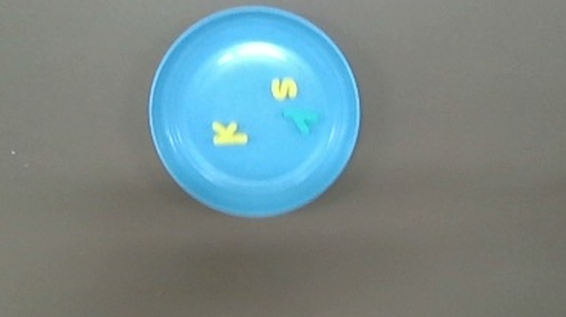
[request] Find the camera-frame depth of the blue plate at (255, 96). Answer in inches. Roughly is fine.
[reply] 23
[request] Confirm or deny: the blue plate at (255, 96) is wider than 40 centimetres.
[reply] no
